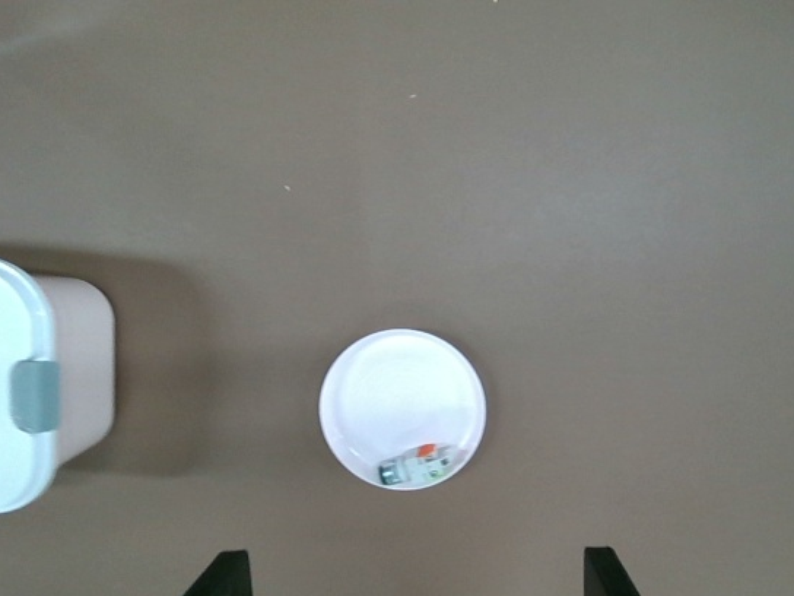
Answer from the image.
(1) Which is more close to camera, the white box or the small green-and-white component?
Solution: The white box
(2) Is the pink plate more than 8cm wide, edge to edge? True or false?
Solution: True
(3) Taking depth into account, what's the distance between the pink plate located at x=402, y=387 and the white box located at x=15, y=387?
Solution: ~35.8cm
